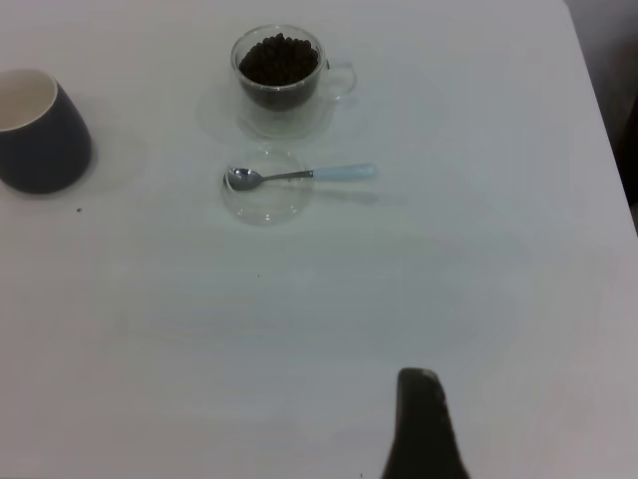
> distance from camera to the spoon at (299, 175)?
589 mm.
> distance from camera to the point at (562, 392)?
470 mm.
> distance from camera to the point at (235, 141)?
614 mm.
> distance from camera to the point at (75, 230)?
561 mm.
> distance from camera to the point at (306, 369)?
484 mm.
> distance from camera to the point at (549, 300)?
511 mm.
